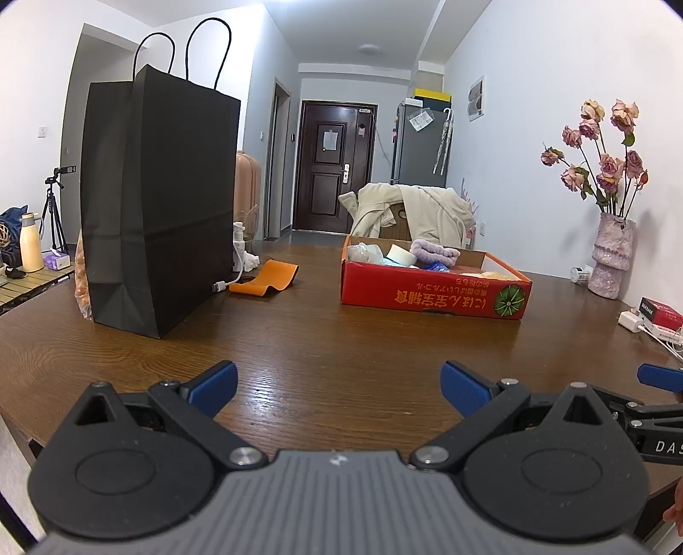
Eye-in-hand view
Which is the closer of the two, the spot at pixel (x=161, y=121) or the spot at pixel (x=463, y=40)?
the spot at pixel (x=161, y=121)
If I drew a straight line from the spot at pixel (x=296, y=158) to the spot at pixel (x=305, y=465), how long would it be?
506 cm
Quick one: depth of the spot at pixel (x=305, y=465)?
6 cm
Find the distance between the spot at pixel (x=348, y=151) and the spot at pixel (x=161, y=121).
472 cm
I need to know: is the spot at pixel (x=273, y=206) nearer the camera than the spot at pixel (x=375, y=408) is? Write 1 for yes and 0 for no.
0
